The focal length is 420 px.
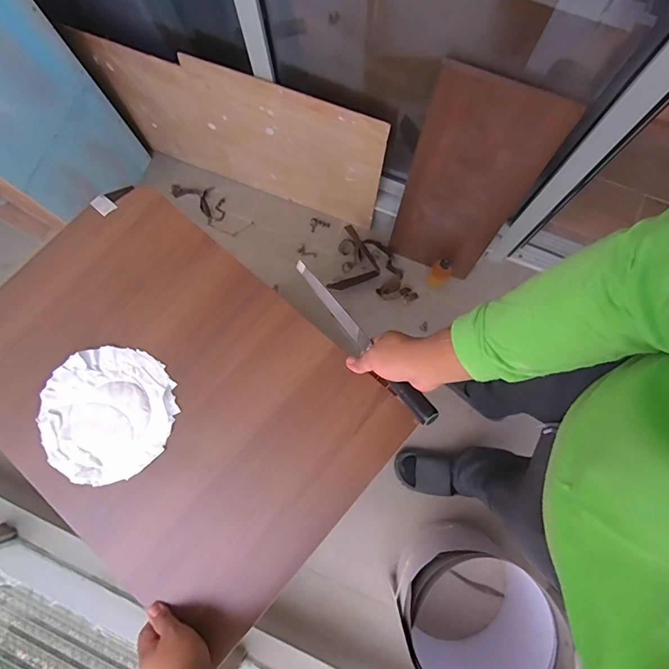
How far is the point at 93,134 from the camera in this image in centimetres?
113.1

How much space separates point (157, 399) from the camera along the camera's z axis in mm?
573

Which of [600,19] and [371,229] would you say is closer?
[600,19]

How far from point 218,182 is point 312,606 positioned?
4.193ft

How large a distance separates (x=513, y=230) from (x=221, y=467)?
951 mm

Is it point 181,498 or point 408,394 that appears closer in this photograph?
point 408,394

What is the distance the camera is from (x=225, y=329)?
600 millimetres

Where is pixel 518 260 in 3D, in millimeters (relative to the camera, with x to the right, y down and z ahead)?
(552, -224, 1254)

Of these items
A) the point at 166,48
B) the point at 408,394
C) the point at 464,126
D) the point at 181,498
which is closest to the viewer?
the point at 408,394

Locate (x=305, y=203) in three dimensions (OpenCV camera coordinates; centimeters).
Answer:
(-9.1, -41.1, 130.6)

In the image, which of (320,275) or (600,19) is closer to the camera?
(600,19)

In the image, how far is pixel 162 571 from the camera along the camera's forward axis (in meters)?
0.53

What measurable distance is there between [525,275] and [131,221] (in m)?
1.07

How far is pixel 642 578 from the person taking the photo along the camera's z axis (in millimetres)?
238

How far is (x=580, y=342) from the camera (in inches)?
13.55

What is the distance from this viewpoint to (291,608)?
3.476 feet

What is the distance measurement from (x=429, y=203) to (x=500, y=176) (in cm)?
18.5

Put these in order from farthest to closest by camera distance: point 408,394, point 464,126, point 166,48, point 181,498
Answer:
point 166,48, point 464,126, point 181,498, point 408,394

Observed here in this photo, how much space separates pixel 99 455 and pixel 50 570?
772 mm

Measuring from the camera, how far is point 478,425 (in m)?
1.17

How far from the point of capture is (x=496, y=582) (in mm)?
1107

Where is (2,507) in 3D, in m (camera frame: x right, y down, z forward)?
(-0.861, 0.448, 1.081)

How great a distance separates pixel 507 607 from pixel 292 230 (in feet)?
4.00
